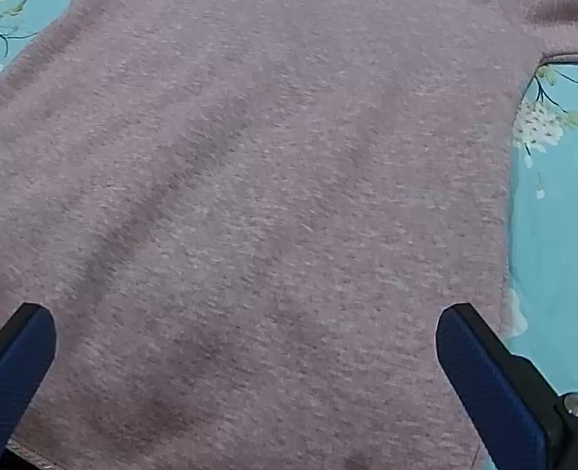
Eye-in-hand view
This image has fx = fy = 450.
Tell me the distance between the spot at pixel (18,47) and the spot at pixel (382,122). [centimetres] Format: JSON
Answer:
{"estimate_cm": 34.4}
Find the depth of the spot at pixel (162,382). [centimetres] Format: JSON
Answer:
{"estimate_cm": 18.8}
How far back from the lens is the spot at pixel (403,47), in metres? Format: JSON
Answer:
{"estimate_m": 0.300}
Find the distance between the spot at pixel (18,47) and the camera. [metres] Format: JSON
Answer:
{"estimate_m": 0.350}
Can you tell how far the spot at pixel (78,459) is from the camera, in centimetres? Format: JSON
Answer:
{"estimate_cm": 17.0}
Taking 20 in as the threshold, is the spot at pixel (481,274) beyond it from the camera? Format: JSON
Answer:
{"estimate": false}
